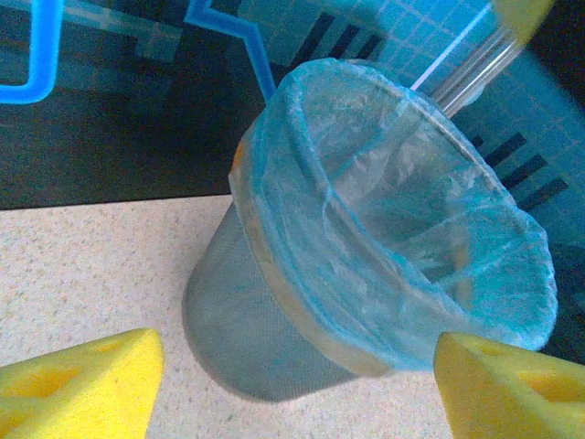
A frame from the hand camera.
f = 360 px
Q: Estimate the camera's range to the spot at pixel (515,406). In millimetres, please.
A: 61 millimetres
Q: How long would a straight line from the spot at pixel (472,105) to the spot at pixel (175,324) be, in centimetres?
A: 54.9 centimetres
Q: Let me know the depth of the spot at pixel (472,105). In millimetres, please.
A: 574 millimetres
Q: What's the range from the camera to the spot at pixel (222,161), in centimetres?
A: 47.7 centimetres
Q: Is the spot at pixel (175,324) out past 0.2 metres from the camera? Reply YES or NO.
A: YES
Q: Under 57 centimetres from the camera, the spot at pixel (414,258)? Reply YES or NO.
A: YES
